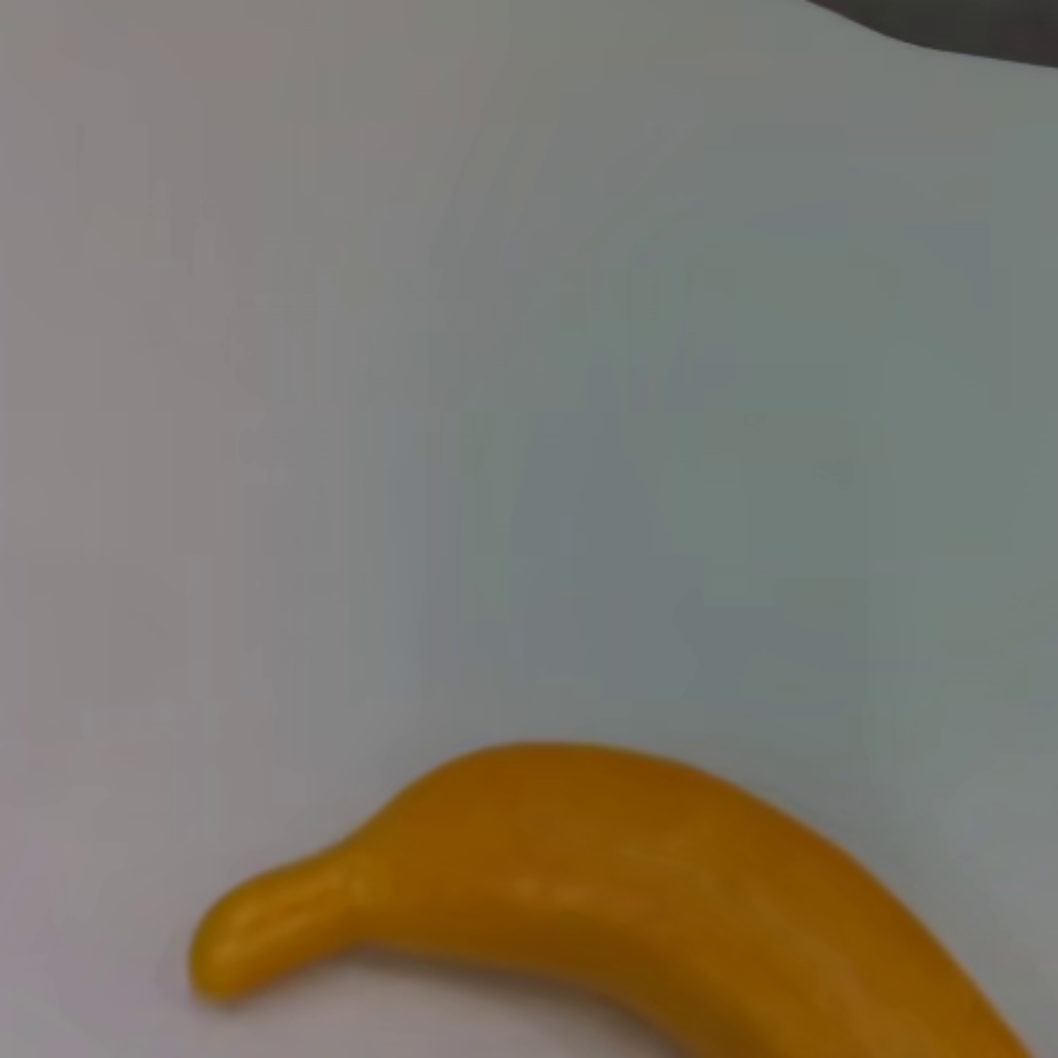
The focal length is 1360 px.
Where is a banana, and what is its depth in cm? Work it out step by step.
Position in the image: (625, 877)
Edges: (609, 996), (639, 753)
Size in the image = sqrt((639 - 609)^2 + (996 - 753)^2) = 245 px
Physical size: about 3.8 cm
Depth = focal length * physical size / size in the image = 1360 * 3.8 / 245 = 21.1 cm
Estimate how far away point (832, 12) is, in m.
0.470
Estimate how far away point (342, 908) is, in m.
0.212
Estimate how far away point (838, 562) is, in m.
0.293
